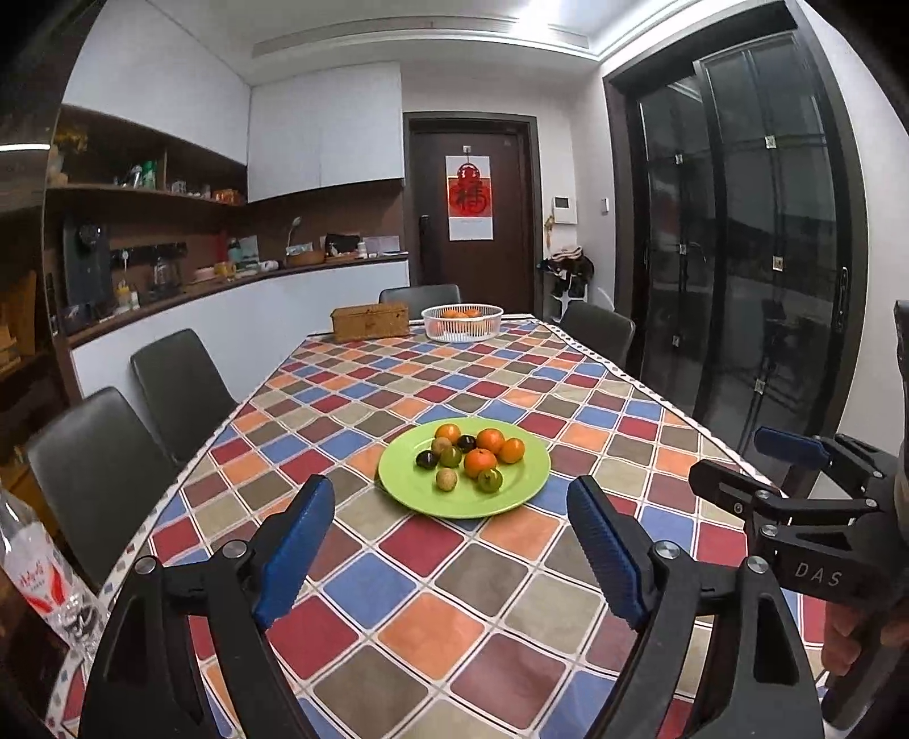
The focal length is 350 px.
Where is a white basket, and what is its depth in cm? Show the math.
Position in the image: (461, 334)
Opposite edges: (422, 321), (501, 324)
Apparent span = sqrt((501 - 422)^2 + (324 - 321)^2) = 79 px
Real span: about 24.2 cm
Depth = focal length * real span / apparent span = 350 * 24.2 / 79 = 107.2 cm
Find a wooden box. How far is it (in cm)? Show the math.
Position in the image: (369, 322)
Opposite edges: (332, 326), (408, 318)
Apparent span = sqrt((408 - 332)^2 + (326 - 318)^2) = 76 px
Real span: about 24.9 cm
Depth = focal length * real span / apparent span = 350 * 24.9 / 76 = 114.7 cm
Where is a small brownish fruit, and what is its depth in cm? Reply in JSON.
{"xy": [447, 479], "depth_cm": 40.7}
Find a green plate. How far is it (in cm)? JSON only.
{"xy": [409, 501], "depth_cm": 37.0}
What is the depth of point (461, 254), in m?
2.47
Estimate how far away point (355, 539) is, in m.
0.34
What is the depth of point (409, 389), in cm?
71.5
